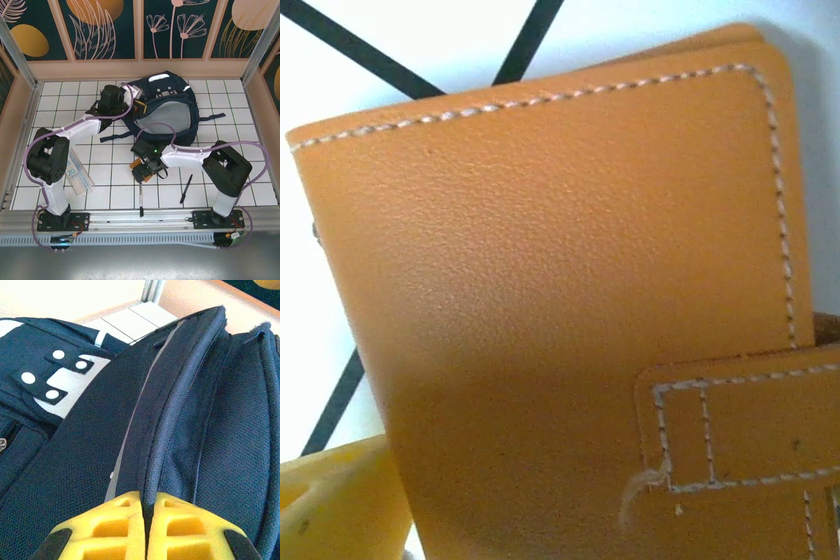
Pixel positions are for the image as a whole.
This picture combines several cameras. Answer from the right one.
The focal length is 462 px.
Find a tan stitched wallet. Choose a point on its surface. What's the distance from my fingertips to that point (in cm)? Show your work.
Where the fingertips would meet: pixel (628, 455), depth ≈ 9.3 cm
Tan stitched wallet: pixel (560, 269), depth ≈ 6.5 cm
Forward = object depth - fingertip depth = 6.5 - 9.3 = -2.8 cm
Right of the fingertips ≈ -1.0 cm
Down from the fingertips ≈ -3.6 cm
Total distance = √(forward² + right² + down²) = √((-2.8)² + (-1.0)² + (-3.6)²) = 4.7 cm
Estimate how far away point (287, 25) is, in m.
0.078
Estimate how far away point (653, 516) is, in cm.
7.3
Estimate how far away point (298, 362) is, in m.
0.093
